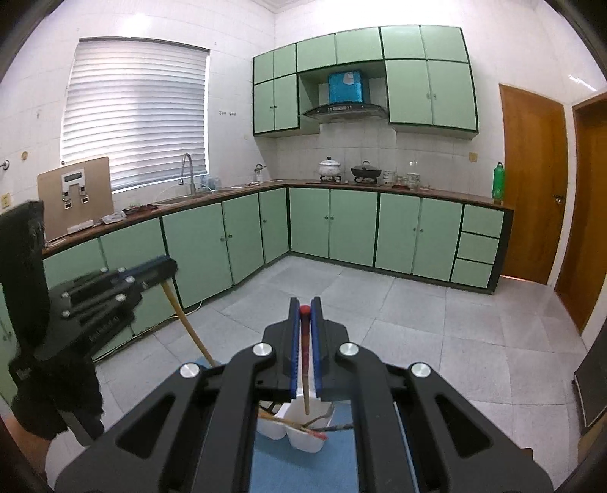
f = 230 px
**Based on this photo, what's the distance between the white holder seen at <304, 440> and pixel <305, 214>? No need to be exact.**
My estimate is 2.1 metres.

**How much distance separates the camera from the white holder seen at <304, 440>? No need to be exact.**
0.3 metres from the camera.

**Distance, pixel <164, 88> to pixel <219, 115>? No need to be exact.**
Roughly 0.7 metres in a straight line.

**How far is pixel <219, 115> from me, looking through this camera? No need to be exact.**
2.0 metres, roughly.

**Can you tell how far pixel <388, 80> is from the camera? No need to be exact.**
1.5 metres.

